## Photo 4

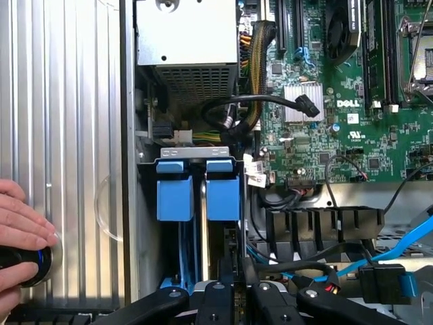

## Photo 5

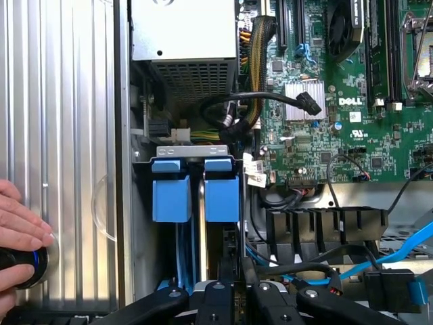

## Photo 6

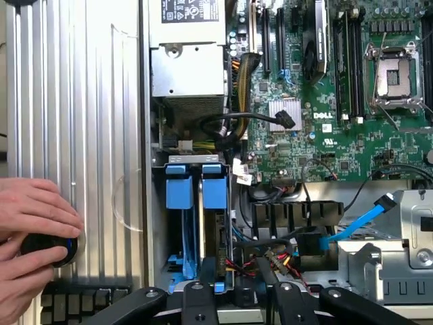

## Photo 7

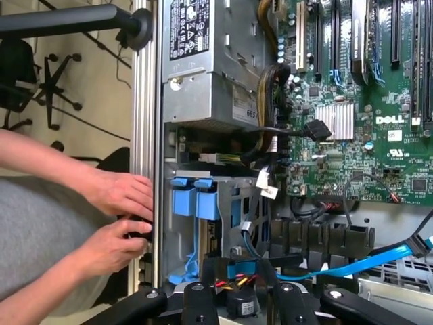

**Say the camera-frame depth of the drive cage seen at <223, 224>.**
About 26.7 cm.

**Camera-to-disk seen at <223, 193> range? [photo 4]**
Depth: 17.2 cm.

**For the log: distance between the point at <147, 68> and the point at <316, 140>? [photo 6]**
They're about 25.2 cm apart.

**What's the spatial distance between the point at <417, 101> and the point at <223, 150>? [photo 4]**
Around 27.7 cm.

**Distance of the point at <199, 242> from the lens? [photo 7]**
Its depth is about 27.7 cm.

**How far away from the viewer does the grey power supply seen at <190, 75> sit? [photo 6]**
Estimated at 23.0 cm.

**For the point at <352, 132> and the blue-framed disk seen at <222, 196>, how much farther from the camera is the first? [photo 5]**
Estimated 13.8 cm.

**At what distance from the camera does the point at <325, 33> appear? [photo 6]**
About 30.6 cm from the camera.

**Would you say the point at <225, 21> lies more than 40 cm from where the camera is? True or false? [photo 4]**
False

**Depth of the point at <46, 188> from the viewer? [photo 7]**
The point at <46, 188> sits about 61.2 cm away.

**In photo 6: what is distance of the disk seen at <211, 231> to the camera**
It's 24.1 cm away.

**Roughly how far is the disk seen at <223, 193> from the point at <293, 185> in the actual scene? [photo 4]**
Approximately 15.8 cm.

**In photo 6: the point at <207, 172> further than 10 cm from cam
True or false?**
True

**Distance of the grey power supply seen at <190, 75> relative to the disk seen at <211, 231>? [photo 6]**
It comes to 13.9 cm.

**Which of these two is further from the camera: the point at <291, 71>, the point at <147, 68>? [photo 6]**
The point at <291, 71> sits farther back.

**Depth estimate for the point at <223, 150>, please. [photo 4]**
Roughly 17.2 cm.

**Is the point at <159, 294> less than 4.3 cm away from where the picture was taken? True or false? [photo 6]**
False

